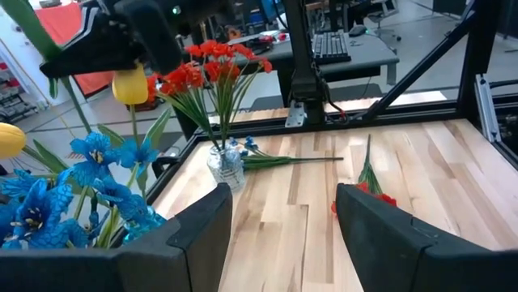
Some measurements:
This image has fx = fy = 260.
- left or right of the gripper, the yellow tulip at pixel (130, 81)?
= left
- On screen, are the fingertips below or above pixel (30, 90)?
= below
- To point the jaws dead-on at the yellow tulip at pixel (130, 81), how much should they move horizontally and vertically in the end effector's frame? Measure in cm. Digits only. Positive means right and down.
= -15.3, -2.7
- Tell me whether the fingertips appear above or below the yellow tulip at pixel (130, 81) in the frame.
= below
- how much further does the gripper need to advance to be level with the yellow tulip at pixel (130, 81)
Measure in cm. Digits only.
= 19.4
